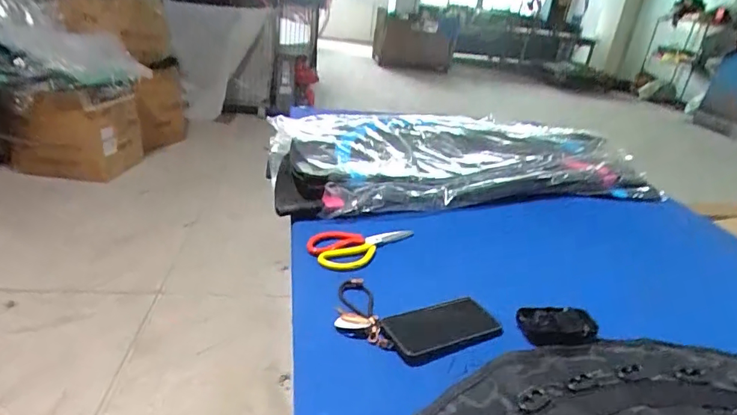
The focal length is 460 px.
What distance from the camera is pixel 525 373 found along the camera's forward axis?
58.9 cm

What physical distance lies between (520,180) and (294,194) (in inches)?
21.81

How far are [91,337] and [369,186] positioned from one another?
4.440 ft

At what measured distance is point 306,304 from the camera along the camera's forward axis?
0.681m

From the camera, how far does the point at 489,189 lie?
107.9cm

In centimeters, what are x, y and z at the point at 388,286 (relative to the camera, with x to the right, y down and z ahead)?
(3.5, 13.9, 81.6)

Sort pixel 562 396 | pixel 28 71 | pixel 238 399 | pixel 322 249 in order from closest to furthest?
pixel 562 396 < pixel 322 249 < pixel 238 399 < pixel 28 71

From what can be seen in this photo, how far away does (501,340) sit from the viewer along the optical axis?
641 mm

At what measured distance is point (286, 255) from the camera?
212.5 centimetres

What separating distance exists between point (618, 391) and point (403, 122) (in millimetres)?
1012

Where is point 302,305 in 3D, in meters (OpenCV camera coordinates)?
(-0.097, 0.144, 0.681)

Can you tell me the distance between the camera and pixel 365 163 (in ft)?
3.581

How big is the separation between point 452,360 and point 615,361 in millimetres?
229

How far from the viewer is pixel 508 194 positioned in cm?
112.8

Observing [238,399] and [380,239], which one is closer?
[380,239]

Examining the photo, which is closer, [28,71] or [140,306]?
[140,306]

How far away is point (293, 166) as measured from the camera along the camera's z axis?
1.013m

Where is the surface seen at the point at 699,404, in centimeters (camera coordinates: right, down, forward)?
(40.7, 24.2, 57.1)

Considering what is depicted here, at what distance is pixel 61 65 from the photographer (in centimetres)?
232.1

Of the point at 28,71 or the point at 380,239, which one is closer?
the point at 380,239

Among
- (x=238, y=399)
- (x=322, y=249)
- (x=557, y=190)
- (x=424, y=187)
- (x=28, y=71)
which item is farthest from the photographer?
(x=28, y=71)

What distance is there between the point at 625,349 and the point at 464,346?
0.233 meters

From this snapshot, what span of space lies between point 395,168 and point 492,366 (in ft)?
2.071
